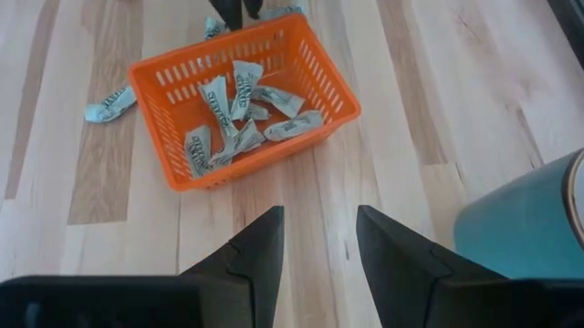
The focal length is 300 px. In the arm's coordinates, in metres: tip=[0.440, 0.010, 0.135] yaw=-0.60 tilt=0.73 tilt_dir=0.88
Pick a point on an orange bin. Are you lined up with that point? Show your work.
Orange bin: pixel (278, 44)
Spot straight below the gripper: (292, 252)
Error right in the image ≈ -0.016 m
Error up in the image ≈ 0.181 m
Image right, in the arm's axes = (cos(yaw), sin(yaw)) = (cos(-0.60), sin(-0.60)) = (0.825, -0.565)
Image up, in the arm's axes = (-sin(yaw), cos(yaw)) = (0.565, 0.825)
Move = error right × image right + error up × image up = -0.016 × (0.825, -0.565) + 0.181 × (0.565, 0.825) = (0.089, 0.158) m
Goal = tip + move = (0.440, 0.010) + (0.089, 0.158) = (0.529, 0.168) m
Distance to move = √(0.089² + 0.158²) = 0.181 m
Lined up (within 0.02 m)? 0.181 ≥ 0.02, so no
